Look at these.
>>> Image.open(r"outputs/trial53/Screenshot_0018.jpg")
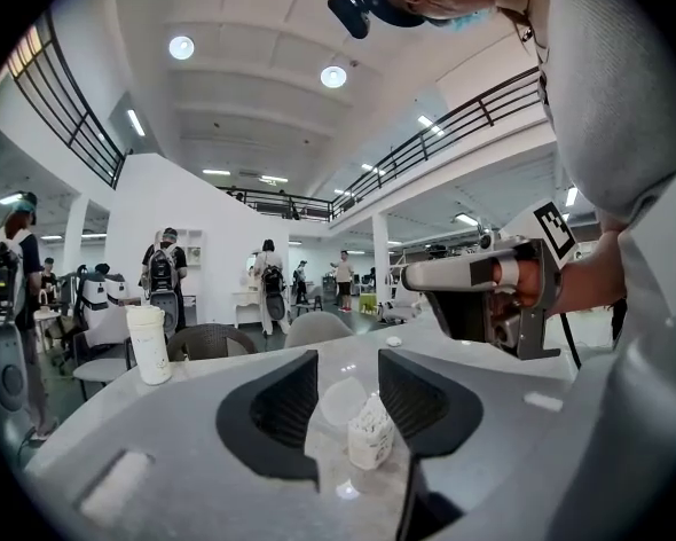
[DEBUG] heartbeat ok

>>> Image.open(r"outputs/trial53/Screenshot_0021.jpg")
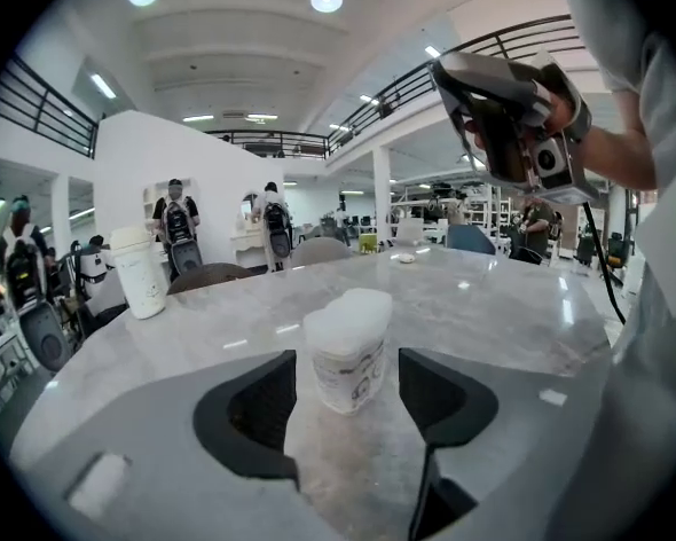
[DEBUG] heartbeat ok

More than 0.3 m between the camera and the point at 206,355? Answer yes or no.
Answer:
No
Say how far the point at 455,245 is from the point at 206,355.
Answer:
1.32 m
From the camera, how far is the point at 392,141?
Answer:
2.70 m
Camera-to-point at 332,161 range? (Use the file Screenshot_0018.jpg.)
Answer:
5.76 m
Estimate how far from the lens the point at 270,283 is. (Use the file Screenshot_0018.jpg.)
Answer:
2.76 m
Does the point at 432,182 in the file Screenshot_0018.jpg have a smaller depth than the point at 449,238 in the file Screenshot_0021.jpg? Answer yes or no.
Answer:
No
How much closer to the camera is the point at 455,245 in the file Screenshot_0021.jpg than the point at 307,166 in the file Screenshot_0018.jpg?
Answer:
5.76 m
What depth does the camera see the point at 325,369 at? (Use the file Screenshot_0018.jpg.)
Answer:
0.43 m
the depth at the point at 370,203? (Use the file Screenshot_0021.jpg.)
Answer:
6.38 m
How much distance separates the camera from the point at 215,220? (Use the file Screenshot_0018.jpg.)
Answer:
2.86 m
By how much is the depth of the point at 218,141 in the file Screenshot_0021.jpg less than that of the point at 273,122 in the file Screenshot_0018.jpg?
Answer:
2.02 m
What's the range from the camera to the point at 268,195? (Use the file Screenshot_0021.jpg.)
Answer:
2.52 m
